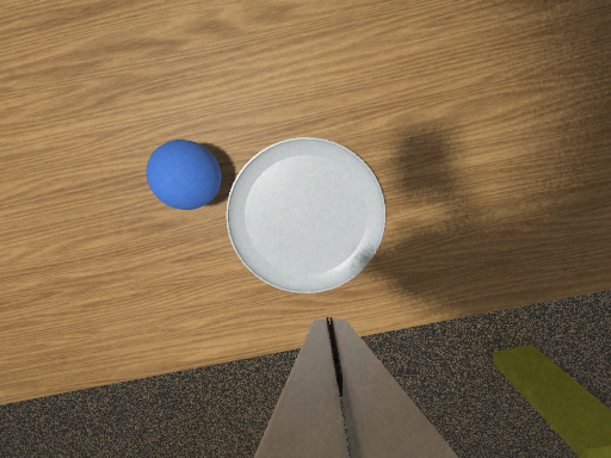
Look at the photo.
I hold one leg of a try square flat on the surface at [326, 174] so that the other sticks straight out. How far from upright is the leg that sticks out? 0 deg
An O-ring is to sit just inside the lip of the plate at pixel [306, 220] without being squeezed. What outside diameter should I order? 0.130 metres
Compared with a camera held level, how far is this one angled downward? 76 deg
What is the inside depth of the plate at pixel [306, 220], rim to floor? 0.009 metres
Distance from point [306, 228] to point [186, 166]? 0.107 metres
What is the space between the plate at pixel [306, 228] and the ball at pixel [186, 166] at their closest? 0.009 metres
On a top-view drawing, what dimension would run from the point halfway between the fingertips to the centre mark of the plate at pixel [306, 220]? 0.019 metres
